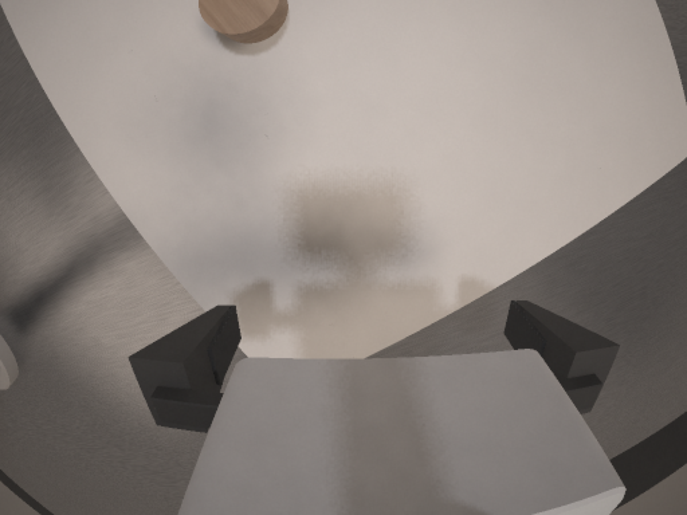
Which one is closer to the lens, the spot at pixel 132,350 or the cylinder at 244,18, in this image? Going with the cylinder at 244,18.
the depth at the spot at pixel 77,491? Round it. Roughly 37 centimetres.
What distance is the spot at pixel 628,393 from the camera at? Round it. The camera is 30 centimetres from the spot at pixel 628,393.
